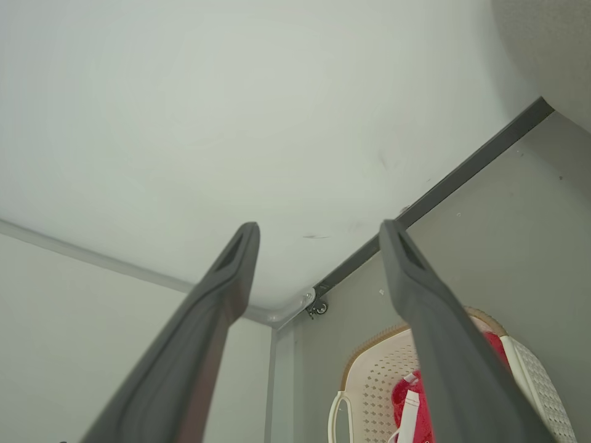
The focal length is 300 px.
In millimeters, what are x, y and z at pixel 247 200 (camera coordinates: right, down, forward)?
(-103, -46, 669)

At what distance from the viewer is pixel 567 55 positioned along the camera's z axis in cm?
26.0

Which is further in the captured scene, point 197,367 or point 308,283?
point 308,283

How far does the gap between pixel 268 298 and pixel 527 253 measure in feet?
2.209

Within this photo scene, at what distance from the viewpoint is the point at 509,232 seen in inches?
20.63

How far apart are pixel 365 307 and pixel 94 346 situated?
0.621 m

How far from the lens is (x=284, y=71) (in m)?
0.478

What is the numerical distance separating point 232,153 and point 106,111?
221mm

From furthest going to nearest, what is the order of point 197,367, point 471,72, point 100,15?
point 471,72, point 100,15, point 197,367

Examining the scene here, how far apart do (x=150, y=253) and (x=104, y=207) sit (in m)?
0.168

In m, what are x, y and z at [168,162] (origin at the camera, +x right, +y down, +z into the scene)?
(-0.246, -0.116, 0.595)

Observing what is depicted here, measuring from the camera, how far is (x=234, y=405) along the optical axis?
2.437 ft

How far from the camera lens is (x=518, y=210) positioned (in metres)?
0.527

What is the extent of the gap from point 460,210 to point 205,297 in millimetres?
667

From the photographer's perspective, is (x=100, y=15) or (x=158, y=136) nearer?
(x=100, y=15)

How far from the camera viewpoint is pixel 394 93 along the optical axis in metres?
0.507

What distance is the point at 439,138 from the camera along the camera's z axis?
571mm

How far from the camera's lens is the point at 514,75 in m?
0.487

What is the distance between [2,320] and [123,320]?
0.731ft

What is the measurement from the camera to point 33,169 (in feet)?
1.959

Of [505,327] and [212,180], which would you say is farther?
[212,180]

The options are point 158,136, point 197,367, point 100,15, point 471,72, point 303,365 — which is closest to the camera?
point 197,367

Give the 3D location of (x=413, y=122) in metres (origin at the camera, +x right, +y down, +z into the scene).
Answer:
(0.215, -0.180, 0.546)
